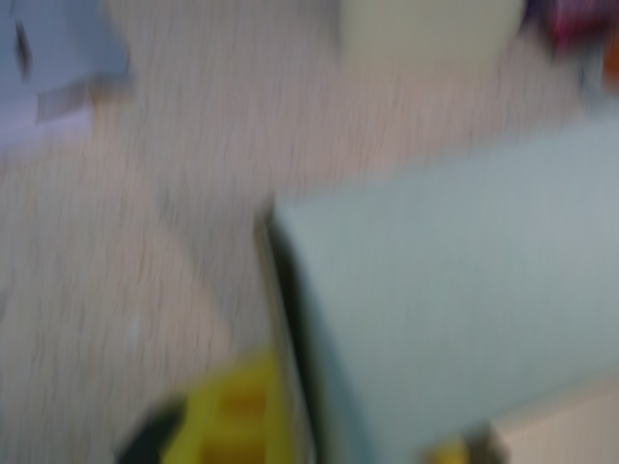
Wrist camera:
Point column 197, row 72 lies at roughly 271 mm from the camera.
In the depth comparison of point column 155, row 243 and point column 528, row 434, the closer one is point column 528, row 434.
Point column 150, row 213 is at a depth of 199 mm.
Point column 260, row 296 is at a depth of 172 mm.
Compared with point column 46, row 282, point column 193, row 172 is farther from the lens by 39 mm.
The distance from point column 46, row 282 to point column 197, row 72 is 174 mm.
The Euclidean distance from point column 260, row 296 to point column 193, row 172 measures 88 mm.
